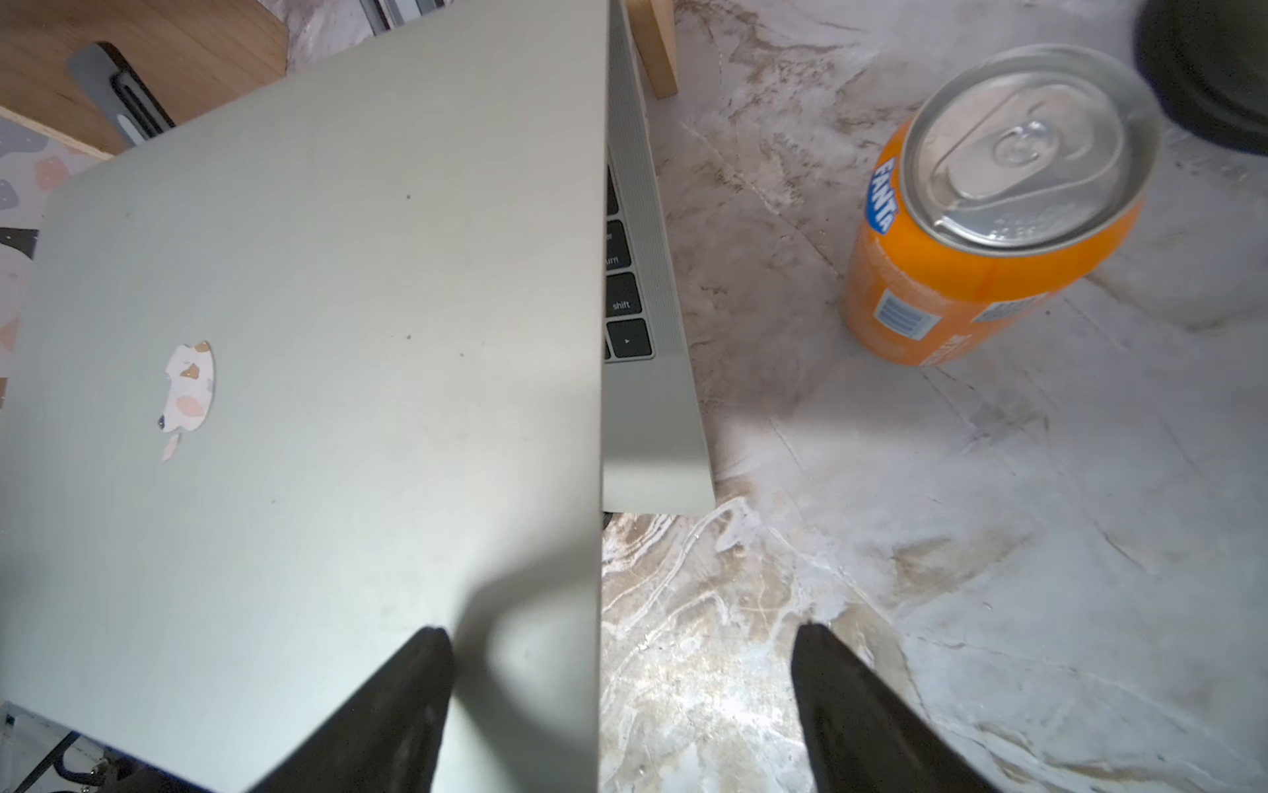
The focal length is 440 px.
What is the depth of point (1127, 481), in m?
0.19
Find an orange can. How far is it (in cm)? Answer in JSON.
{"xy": [1006, 188], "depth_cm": 11.6}
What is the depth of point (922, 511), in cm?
21.1
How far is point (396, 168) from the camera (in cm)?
13.2
